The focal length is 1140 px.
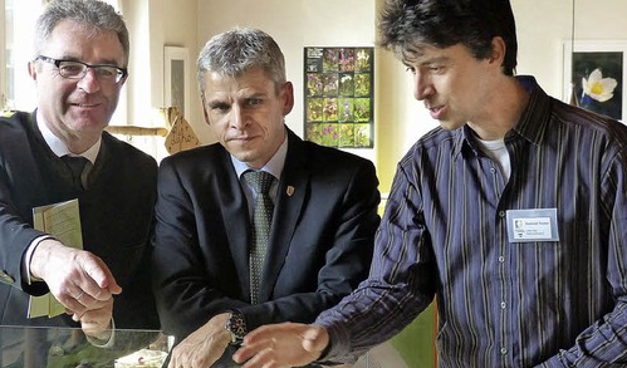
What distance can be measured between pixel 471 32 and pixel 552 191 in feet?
1.04

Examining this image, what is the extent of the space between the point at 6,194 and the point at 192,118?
6.80m

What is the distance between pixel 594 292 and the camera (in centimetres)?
201

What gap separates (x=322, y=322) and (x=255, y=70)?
0.58m

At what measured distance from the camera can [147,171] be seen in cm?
253

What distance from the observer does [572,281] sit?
2006 millimetres

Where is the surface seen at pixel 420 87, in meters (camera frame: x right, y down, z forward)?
(0.19, -0.17, 2.03)

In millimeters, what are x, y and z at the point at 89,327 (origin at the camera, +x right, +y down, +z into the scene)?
(-437, 280, 2224)

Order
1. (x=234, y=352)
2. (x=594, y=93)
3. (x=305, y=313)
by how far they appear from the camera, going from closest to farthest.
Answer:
(x=234, y=352)
(x=305, y=313)
(x=594, y=93)

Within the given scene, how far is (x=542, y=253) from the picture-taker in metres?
2.02

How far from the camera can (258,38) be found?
7.76ft

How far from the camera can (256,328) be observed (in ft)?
6.90

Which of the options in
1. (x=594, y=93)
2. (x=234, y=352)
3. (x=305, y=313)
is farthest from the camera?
(x=594, y=93)

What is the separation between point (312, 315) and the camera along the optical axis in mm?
2300

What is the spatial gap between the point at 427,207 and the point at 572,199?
280 mm

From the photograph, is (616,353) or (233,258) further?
(233,258)

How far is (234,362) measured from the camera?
189cm

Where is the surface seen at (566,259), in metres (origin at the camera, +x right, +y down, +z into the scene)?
(0.44, 0.13, 2.01)

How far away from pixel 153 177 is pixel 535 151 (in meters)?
0.90

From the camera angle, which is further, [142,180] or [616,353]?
[142,180]

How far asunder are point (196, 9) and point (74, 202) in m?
7.19

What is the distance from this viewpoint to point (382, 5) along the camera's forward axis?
2.06 metres

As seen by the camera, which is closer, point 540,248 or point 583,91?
point 540,248
